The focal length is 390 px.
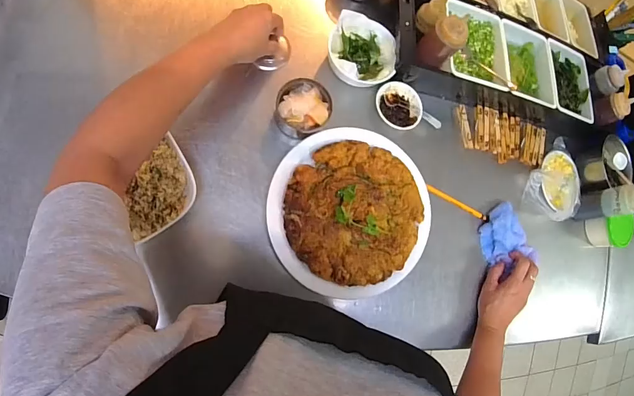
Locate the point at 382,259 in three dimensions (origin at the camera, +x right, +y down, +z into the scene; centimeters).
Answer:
(8.7, 8.2, 50.4)

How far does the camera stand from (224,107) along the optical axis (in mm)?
538

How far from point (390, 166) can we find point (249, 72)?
24.6 centimetres

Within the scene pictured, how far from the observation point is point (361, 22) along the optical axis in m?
0.530

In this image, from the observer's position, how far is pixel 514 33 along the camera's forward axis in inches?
22.95

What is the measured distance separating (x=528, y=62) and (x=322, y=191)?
0.452m

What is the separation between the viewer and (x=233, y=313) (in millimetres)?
262

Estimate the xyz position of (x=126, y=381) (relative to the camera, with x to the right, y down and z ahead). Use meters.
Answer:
(-0.091, 0.092, 0.157)

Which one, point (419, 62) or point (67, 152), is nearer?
point (67, 152)

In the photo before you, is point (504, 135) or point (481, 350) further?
point (504, 135)

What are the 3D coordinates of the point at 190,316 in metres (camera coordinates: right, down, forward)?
(-0.084, 0.081, 0.241)

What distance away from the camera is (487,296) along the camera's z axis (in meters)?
0.538

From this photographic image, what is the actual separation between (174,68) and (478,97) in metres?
0.479

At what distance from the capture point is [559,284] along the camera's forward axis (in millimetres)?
614

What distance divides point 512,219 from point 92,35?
2.375ft

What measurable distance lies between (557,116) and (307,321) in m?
0.663

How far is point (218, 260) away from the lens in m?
0.517

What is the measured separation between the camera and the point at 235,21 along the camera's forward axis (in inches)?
16.57

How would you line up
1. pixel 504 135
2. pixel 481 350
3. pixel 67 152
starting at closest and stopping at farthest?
pixel 67 152 → pixel 481 350 → pixel 504 135

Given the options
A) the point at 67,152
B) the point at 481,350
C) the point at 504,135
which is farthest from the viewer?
the point at 504,135

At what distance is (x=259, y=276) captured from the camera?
0.529 metres

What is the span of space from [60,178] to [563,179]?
29.31 inches

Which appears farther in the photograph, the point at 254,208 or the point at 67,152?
the point at 254,208
